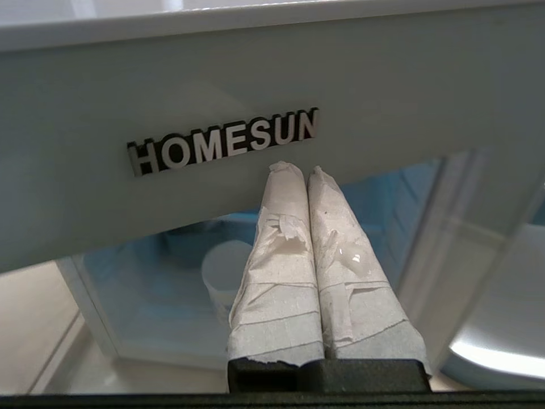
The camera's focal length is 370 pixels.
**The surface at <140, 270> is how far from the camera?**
0.508 m

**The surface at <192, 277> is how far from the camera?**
0.533 m

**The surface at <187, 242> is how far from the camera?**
0.561 m

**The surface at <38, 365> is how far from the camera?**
0.463 m

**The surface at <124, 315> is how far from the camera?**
0.477 m

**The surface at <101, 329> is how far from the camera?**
0.455 m

